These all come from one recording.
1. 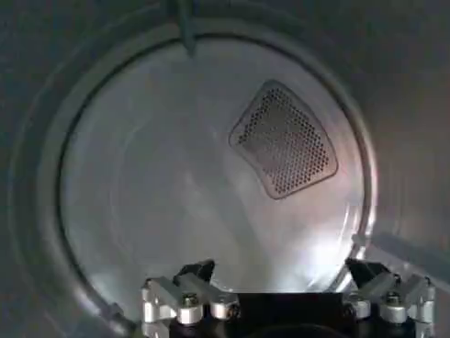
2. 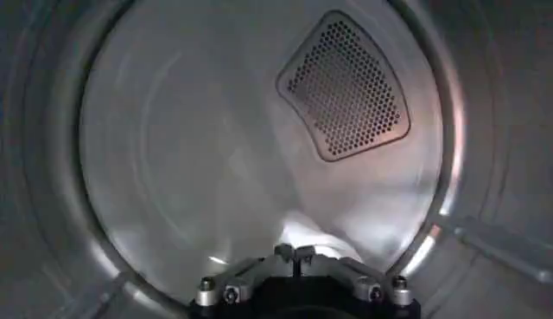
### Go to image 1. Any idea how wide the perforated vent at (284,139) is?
Approximately 20.7 centimeters.

